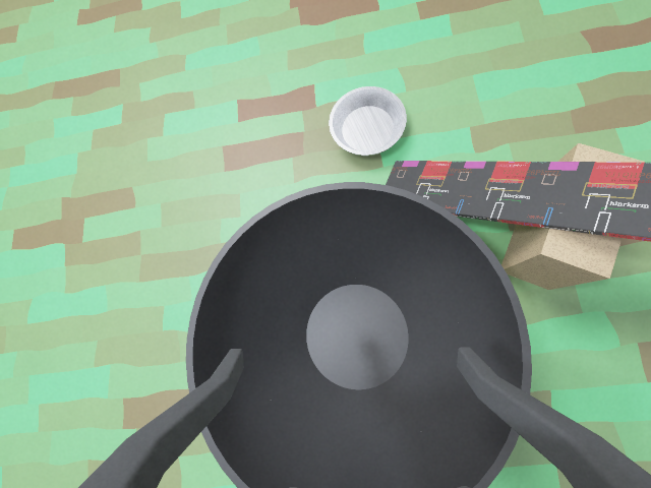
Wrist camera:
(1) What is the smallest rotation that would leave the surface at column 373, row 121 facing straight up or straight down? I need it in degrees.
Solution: 0
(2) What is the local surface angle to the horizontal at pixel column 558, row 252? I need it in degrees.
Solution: 0
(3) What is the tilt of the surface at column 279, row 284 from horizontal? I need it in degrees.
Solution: 57
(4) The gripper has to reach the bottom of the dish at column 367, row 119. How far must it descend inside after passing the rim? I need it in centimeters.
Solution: 1.6
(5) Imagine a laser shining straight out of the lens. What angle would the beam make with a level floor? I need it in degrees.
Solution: 74
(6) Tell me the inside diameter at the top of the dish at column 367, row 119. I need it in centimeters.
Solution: 7.2
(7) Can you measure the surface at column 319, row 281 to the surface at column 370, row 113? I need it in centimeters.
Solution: 19.2
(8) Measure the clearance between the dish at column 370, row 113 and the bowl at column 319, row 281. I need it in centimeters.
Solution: 9.1
